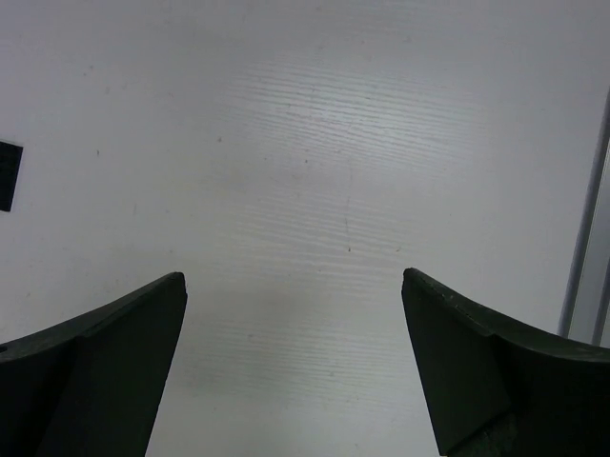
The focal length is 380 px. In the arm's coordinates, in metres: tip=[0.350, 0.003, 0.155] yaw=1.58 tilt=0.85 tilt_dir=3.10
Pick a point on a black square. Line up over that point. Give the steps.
Black square: at (10, 151)
Going straight down, the gripper lands at: (291, 252)
Error right in the picture: about -0.197 m
Error up in the picture: about 0.075 m
Picture right, in the arm's axes = (cos(yaw), sin(yaw)) = (cos(1.58), sin(1.58)) = (-0.009, 1.000)
Picture up, in the arm's axes = (-sin(yaw), cos(yaw)) = (-1.000, -0.009)
Move = error right * picture right + error up * picture up = -0.197 * (-0.009, 1.000) + 0.075 * (-1.000, -0.009) = (-0.073, -0.198) m
New position = tip + move = (0.350, 0.003) + (-0.073, -0.198) = (0.277, -0.195) m
Length of the move = sqrt((-0.073)^2 + (-0.198)^2) = 0.211 m
Lined up before the move (within 0.02 m)? 0.211 >= 0.02, so no
